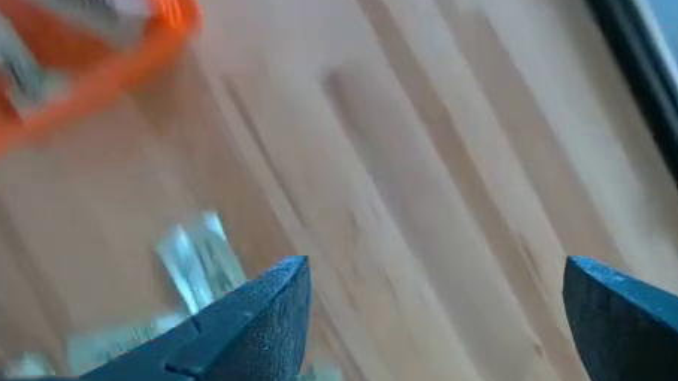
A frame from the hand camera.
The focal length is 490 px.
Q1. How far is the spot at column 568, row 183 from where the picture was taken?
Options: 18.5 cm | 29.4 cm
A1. 29.4 cm

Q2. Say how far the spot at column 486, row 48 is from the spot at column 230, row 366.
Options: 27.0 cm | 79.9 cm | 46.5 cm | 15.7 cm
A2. 27.0 cm

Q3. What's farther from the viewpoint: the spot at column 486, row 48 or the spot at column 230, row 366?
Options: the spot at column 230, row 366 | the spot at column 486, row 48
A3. the spot at column 486, row 48

